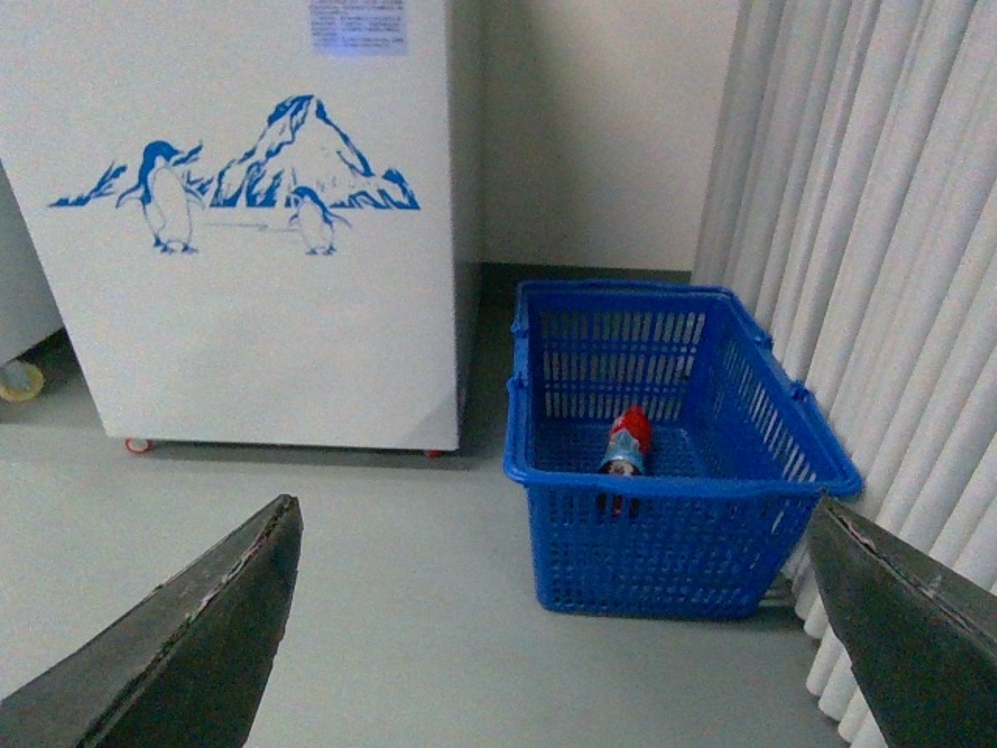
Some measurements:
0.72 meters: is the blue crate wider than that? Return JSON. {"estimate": false}
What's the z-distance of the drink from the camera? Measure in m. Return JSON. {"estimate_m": 0.917}
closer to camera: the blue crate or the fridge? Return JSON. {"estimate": "blue crate"}
